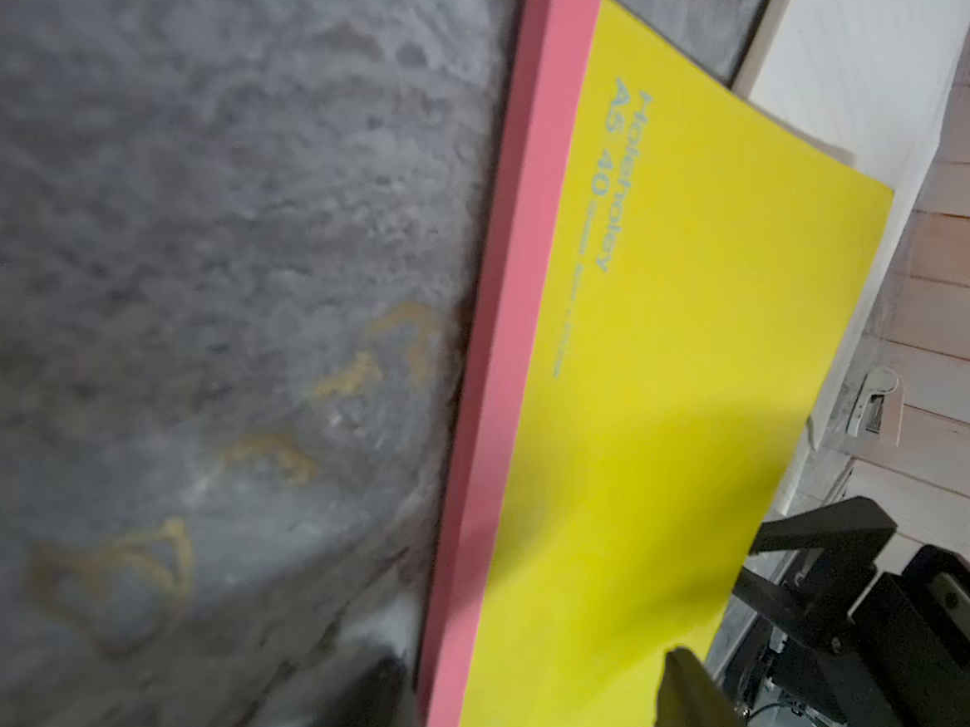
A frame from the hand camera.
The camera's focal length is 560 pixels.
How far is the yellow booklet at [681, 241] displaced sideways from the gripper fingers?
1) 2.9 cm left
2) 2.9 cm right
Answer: 2)
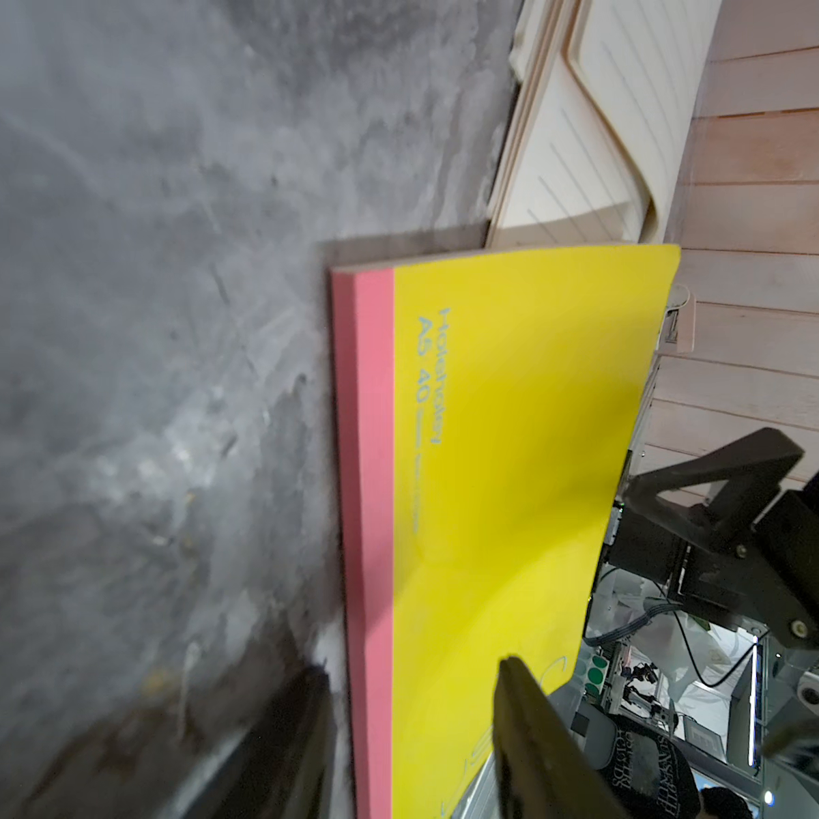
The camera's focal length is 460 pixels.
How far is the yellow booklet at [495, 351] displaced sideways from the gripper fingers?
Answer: 1.8 cm right
